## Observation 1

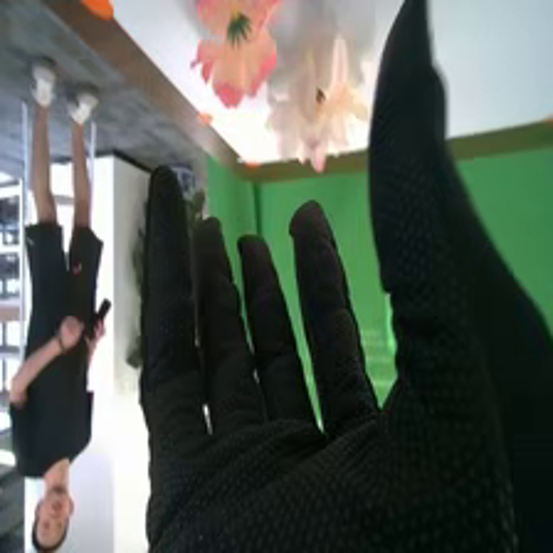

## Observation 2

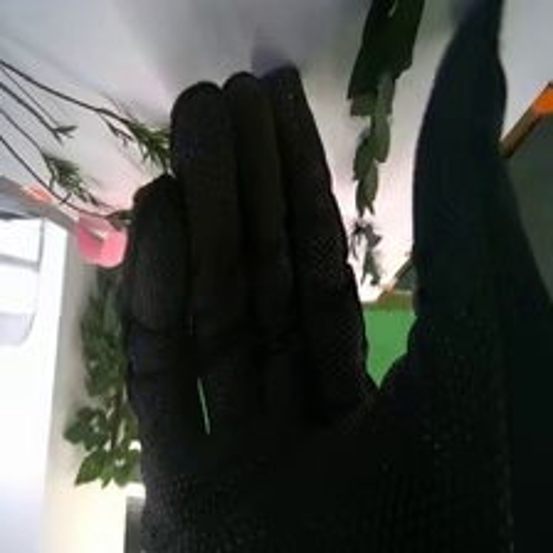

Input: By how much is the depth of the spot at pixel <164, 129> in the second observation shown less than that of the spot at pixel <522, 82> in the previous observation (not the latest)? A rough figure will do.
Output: 54 millimetres.
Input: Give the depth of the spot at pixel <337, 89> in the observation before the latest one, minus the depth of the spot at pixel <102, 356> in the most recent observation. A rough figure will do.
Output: -2357 millimetres.
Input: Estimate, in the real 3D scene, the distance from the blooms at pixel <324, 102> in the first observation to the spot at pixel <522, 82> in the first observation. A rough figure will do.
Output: 159 millimetres.
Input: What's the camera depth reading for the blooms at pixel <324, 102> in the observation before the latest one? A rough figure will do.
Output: 164 millimetres.
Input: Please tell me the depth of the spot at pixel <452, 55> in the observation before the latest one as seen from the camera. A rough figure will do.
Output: 179 millimetres.
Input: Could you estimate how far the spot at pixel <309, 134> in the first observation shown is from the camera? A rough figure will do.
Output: 169 millimetres.
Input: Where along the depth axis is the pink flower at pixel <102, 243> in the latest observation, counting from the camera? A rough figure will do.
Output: 234 millimetres.
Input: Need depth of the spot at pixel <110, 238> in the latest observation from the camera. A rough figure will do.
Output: 233 millimetres.
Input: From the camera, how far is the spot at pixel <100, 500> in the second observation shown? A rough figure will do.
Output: 2479 millimetres.
